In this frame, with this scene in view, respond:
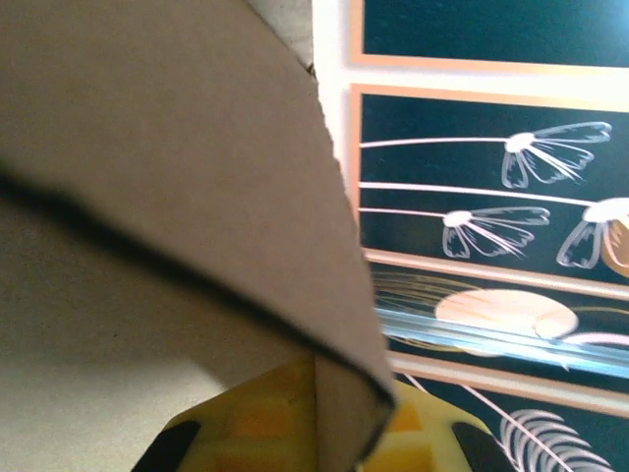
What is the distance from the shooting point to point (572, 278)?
1.928 ft

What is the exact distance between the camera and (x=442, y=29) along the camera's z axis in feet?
1.05

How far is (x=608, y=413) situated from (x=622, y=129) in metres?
0.66

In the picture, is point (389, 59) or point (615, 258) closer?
point (389, 59)

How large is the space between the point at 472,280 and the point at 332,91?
16.89 inches

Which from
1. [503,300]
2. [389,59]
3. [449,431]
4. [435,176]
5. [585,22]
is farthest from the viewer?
[503,300]

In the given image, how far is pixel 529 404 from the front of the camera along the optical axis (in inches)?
30.27

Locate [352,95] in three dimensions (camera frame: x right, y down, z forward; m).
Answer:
(0.040, -0.144, 0.393)

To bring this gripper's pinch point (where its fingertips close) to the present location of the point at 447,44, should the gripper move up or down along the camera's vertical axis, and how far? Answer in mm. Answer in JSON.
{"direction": "up", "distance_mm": 199}

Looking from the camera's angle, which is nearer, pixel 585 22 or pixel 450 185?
pixel 585 22

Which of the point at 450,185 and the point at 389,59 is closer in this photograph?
the point at 389,59

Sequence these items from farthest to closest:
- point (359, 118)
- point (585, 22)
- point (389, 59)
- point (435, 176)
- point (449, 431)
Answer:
point (435, 176)
point (359, 118)
point (389, 59)
point (585, 22)
point (449, 431)

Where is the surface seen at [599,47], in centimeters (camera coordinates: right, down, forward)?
(22.6, -15.1, 30.5)

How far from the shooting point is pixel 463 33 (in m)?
0.32

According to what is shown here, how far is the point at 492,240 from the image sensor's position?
55.0 centimetres

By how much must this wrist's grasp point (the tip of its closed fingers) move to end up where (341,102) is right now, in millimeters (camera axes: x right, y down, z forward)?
(29, -175, 310)

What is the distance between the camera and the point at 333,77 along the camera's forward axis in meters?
0.38

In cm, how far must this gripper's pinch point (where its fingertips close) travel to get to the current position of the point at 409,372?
79.2

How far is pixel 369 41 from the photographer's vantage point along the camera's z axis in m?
0.34

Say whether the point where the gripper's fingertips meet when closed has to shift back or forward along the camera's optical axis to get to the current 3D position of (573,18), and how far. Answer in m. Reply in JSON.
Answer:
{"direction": "forward", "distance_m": 0.197}

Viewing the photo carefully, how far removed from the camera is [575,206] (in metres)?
0.46

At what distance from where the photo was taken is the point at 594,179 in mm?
416

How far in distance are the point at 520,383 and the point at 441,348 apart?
0.17 m

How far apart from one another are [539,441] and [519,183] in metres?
0.57

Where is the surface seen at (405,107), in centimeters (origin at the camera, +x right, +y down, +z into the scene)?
(9.4, -13.2, 39.3)

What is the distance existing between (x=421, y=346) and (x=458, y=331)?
0.280 feet

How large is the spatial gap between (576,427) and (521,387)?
0.364 ft
